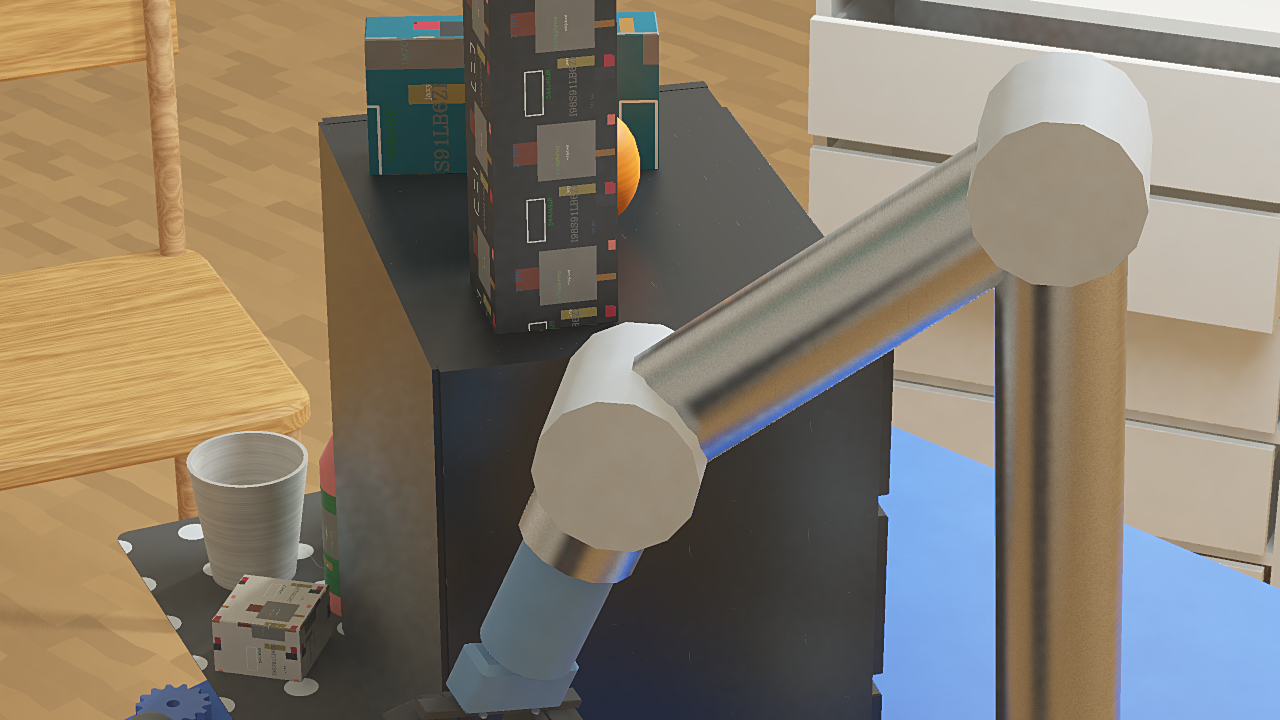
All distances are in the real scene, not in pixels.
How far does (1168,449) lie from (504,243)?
6.134ft

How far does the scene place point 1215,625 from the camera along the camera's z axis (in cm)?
228.7

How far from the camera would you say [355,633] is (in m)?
2.221

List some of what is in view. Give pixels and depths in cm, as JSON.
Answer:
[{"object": "cup", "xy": [249, 503], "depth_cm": 228.4}]

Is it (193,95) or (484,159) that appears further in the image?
(193,95)

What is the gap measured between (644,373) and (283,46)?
150.21 inches

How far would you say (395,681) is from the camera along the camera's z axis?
2069 millimetres

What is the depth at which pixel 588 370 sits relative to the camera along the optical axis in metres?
1.678

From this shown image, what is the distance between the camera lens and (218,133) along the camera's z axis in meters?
5.072

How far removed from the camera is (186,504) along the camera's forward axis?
3689 millimetres

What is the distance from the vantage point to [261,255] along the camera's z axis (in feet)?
15.339

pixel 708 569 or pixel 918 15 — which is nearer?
pixel 708 569

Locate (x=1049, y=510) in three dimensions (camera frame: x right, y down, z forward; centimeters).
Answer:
(19.9, 7.3, 164.4)

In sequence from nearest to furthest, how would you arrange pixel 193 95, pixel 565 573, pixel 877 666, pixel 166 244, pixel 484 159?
pixel 565 573 → pixel 484 159 → pixel 877 666 → pixel 166 244 → pixel 193 95

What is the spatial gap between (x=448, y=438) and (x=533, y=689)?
0.150 m

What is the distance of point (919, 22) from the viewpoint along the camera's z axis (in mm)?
3678

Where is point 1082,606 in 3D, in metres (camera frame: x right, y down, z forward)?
(0.218, 0.121, 1.668)

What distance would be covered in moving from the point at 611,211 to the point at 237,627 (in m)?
0.523
